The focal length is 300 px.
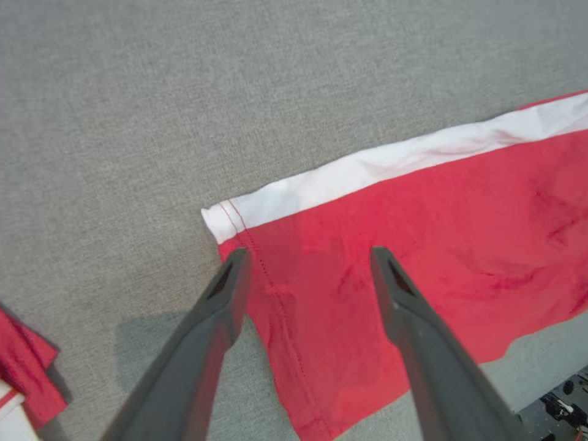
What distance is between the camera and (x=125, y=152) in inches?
6.65

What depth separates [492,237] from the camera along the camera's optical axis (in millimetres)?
175

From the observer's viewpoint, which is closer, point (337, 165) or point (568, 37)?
point (337, 165)

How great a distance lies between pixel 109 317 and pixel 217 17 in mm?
179

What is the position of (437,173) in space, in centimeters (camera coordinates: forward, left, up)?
(17.3, -8.4, 2.7)

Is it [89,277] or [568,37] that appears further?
[568,37]

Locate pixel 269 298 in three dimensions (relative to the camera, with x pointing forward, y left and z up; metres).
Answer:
(0.163, 0.013, -0.041)

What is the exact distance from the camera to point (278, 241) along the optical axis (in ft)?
0.541

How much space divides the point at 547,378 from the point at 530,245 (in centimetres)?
12.5

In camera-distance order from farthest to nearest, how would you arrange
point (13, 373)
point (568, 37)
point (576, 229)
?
point (568, 37) → point (576, 229) → point (13, 373)

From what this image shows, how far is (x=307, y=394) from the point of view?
167 millimetres

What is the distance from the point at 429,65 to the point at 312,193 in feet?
0.386

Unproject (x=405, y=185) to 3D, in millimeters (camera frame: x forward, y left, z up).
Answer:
(171, -64, 20)

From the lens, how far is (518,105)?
0.196m

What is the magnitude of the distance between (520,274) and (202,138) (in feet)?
0.676

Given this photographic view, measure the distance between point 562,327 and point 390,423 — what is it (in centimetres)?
15.1

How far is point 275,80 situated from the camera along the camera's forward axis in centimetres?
17.8

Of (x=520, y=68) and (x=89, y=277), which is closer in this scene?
(x=89, y=277)

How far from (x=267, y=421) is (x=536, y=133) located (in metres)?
0.238

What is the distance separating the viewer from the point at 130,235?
0.554 ft

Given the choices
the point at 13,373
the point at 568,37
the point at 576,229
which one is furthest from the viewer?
the point at 568,37

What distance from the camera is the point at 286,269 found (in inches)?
6.47

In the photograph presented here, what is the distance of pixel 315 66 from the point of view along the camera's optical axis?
0.593 feet
